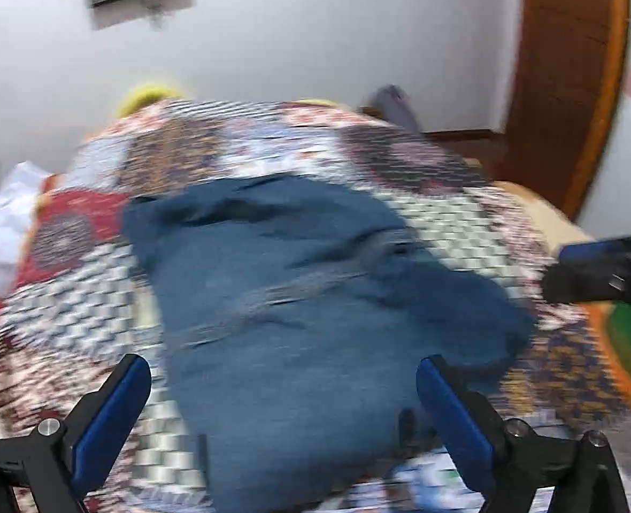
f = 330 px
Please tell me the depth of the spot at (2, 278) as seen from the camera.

That's 42.2 centimetres.

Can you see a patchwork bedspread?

Yes.

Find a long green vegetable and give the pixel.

I'd need a view that shows the long green vegetable, and this one doesn't.

